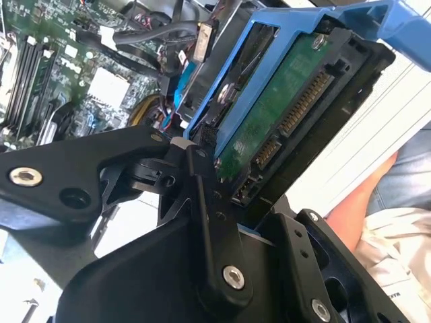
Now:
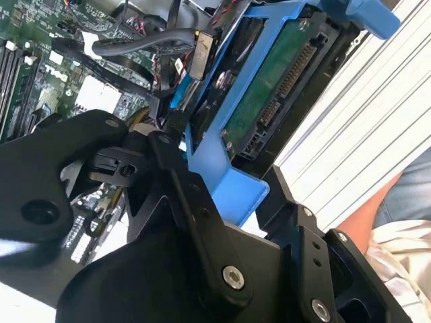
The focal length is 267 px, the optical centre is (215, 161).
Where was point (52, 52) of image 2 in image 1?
[67, 46]
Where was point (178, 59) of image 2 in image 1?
[181, 51]
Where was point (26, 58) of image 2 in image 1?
[45, 51]
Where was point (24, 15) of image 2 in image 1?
[43, 13]
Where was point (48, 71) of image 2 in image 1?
[64, 64]
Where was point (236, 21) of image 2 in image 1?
[232, 16]
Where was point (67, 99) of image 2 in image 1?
[80, 89]
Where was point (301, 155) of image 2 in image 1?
hidden
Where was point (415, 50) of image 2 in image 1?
hidden
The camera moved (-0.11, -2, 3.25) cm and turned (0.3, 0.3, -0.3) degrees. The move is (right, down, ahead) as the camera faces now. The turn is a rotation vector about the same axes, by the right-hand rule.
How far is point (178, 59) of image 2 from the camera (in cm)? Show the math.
In image 1: (181, 51)
Lens distortion: small
Corrected for the turn = (181, 51) rotated by (-0.3, -0.3, 0.3) degrees = (180, 52)
Parallax in y = 52 − 59 = -7 px, too small to triangulate
Depth by eye ≈ 27.0 cm
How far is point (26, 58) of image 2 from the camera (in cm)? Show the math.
In image 1: (45, 51)
Lens distortion: small
Corrected for the turn = (45, 51) rotated by (-0.3, -0.3, 0.3) degrees = (44, 51)
Parallax in x = 44 − 26 = 18 px
Pixels from centre = 44 − 215 = -171 px
Depth = (focal length × move right − pixels from centre × move ahead) ÷ parallax = (267 × (-0.11) − (-171) × 3.25) ÷ 18 = (-29.37 − (-555.75)) ÷ 18 = 526.38 ÷ 18 = 29.2 cm
